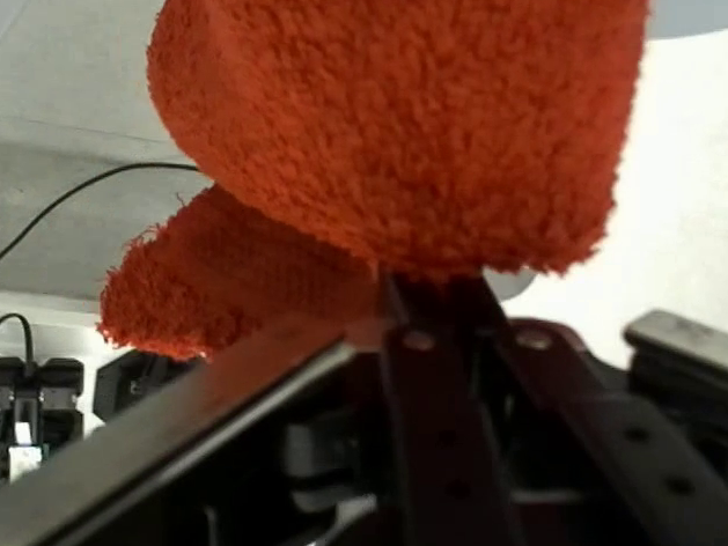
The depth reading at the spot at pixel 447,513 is nine centimetres.
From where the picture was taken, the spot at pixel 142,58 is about one hundred thirty-six centimetres away.
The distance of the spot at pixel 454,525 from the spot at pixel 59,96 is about one hundred forty-four centimetres.
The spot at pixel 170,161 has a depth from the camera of one hundred forty-nine centimetres.
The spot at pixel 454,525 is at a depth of eight centimetres.
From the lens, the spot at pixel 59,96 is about one hundred thirty-eight centimetres away.
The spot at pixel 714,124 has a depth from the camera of one hundred fifty-eight centimetres.
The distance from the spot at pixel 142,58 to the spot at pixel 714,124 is one hundred two centimetres.
